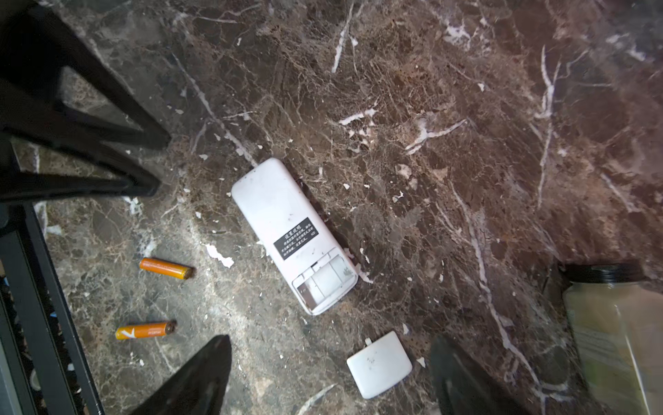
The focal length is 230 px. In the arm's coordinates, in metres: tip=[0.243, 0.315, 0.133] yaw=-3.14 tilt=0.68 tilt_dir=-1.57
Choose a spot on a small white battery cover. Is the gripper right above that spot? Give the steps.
Small white battery cover: pixel (381, 365)
Spot straight below the gripper: (325, 307)
Offset right in the picture ≈ 0.047 m
Offset up in the picture ≈ -0.045 m
Picture right, in the arm's axes = (cos(yaw), sin(yaw)) = (cos(-3.14), sin(-3.14)) = (-1.000, -0.002)
Picture up, in the arm's axes = (-sin(yaw), cos(yaw)) = (0.002, -1.000)
Move = offset right * picture right + offset up * picture up = 0.047 * (-1.000, -0.002) + (-0.045) * (0.002, -1.000) = (-0.047, 0.045) m
Target = tip + move = (0.243, 0.315) + (-0.047, 0.045) = (0.196, 0.360) m
Distance to move = sqrt((-0.047)^2 + 0.045^2) = 0.065 m
Lined up (within 0.02 m)? 0.065 >= 0.02, so no
